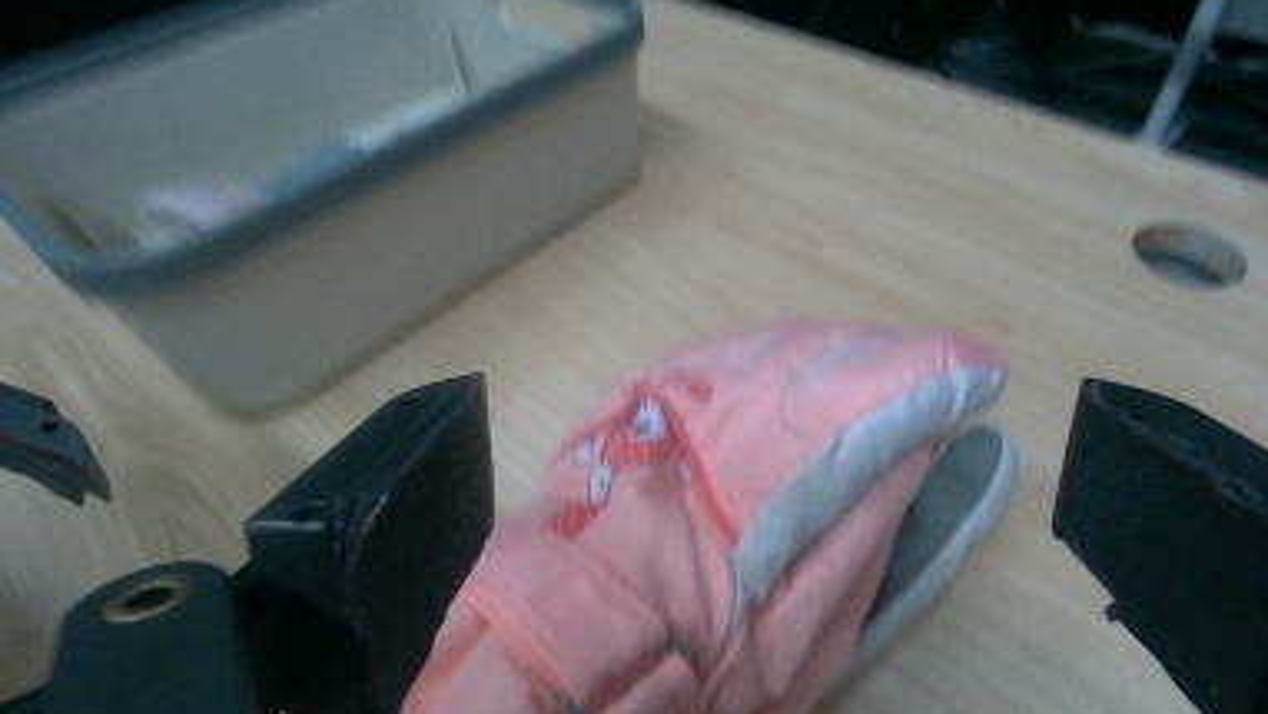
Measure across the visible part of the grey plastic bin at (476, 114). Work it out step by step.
Physical span ≈ 24.2 cm
Edge pixels: (51, 268), (635, 89)
Span in the image = √((635 − 51)² + (268 − 89)²) = 611 px
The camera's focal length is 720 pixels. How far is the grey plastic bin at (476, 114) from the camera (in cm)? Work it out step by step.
Depth = focal length × physical span / span in the image = 720 × 24.2 / 611 = 28.5 cm
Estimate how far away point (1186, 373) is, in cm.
29.5
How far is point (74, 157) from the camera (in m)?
0.34
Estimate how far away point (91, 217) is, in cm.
35.8
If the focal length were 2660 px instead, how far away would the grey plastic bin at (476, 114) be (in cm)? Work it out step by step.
Depth = focal length × physical span / span in the image = 2660 × 24.2 / 611 = 105.4 cm
